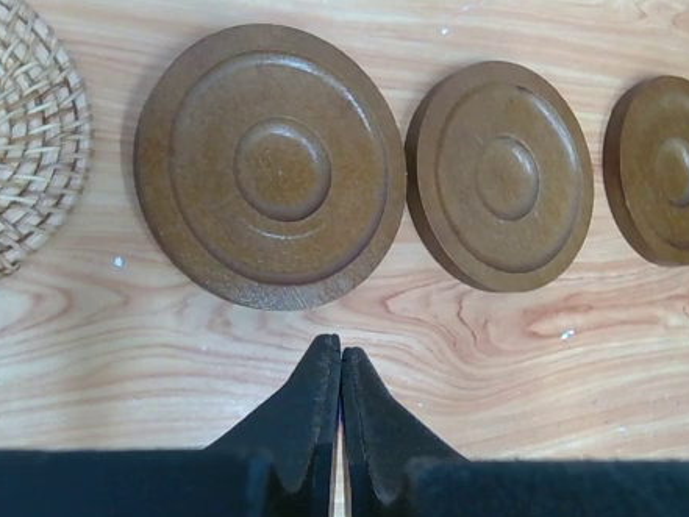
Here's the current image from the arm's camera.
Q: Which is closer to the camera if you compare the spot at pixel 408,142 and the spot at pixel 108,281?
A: spot at pixel 108,281
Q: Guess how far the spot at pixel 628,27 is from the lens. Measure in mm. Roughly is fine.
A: 353
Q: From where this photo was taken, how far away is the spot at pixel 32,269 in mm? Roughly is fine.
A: 202
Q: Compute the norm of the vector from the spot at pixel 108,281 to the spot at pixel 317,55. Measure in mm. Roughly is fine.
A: 118
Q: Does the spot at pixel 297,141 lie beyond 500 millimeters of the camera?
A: no
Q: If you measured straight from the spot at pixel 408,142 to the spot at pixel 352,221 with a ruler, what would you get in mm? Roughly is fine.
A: 50
